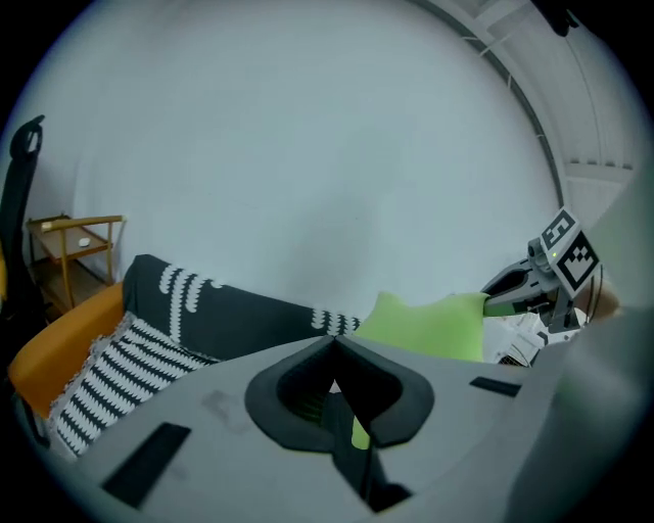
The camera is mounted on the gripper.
Next, the distance between the point at (202, 187) and the point at (377, 219). I need it in m.
Around 0.602 m.
The point at (298, 291) — depth? I need it in m.
0.544 m.
What's the z-distance of the point at (335, 343) from the camera? I need it in m.
Roughly 0.100 m from the viewpoint.
Depth reading at the point at (371, 260)? I need it in m.
About 0.555 m.
In this picture, how far from the camera is the point at (310, 131)? I need it in m.
Around 0.397 m.
